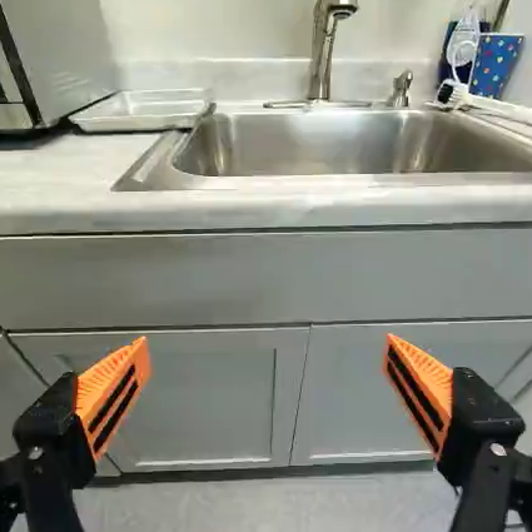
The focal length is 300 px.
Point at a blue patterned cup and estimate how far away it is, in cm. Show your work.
Pixel: (496, 66)
Opposite edges: (474, 57), (514, 69)
Size in the image = sqrt((514 - 474)^2 + (69 - 57)^2) = 42 px
True size ≈ 8.6 cm
Distance from the camera = focal length * true size / size in the image = 300 * 8.6 / 42 = 61.4 cm
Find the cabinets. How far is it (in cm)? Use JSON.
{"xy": [195, 389], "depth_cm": 53.4}
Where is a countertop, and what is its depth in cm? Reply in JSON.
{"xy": [14, 190], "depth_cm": 34.5}
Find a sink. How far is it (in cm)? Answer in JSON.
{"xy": [341, 143], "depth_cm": 72.1}
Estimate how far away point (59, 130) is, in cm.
55.1
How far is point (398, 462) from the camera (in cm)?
85.3
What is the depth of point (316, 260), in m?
0.369
